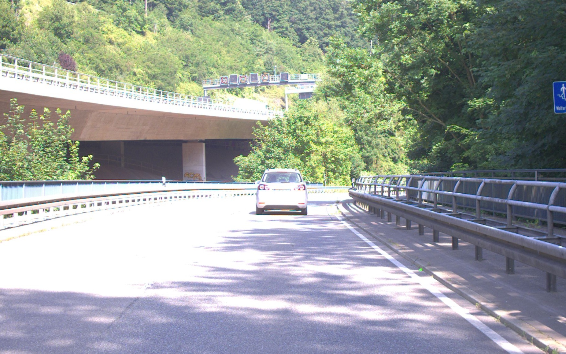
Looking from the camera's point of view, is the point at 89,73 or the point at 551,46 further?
the point at 89,73

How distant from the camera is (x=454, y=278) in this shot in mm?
13497

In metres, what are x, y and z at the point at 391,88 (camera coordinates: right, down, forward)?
(4.51, -3.67, 43.75)

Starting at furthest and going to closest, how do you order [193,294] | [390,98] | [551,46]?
1. [390,98]
2. [551,46]
3. [193,294]

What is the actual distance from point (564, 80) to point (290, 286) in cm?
1319

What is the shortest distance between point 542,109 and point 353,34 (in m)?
20.7

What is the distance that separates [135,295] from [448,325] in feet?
13.1

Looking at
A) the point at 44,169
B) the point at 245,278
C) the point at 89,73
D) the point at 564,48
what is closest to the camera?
the point at 245,278

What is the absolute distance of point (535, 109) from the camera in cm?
2578

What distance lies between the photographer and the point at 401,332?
383 inches

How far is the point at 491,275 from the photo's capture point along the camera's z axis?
44.5ft

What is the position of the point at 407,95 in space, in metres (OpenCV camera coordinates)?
(5.48, -3.59, 46.13)

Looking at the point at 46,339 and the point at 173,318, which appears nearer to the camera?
the point at 46,339

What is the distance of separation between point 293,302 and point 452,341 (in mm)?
2870

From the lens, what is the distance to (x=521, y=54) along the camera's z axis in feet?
92.9

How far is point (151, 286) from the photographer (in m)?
13.1

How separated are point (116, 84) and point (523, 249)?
62611 millimetres

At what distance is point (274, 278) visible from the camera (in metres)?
14.2

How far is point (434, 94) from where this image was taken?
45.0 metres

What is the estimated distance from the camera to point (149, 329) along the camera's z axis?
9757 millimetres

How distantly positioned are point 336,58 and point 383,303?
34794 millimetres

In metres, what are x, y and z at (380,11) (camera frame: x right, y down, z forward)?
(4.46, -7.52, 47.86)

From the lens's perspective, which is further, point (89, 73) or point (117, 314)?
point (89, 73)
